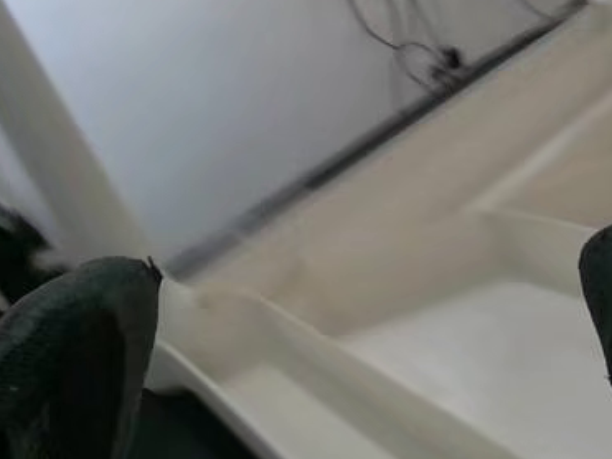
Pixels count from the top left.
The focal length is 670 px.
From the camera, how far is point <607, 324>? Reply in plain English.
Seen from the camera, point <607, 324> lies at a depth of 92 mm.
From where this photo was taken, how far away is point <106, 349>? Reply in plain English.
Point <106, 349> has a depth from the camera of 81 mm.
What's the length of the vector from point <2, 449> to point <607, 324>? Reply in plain English.
The real-world distance between point <2, 449> and point <607, 324> is approximately 76 mm.
Which one is deeper in the image, point <28, 435> or point <142, 360>? Reply in plain English.
From the camera's viewpoint, the farther of point <142, 360> and point <28, 435> is point <142, 360>.
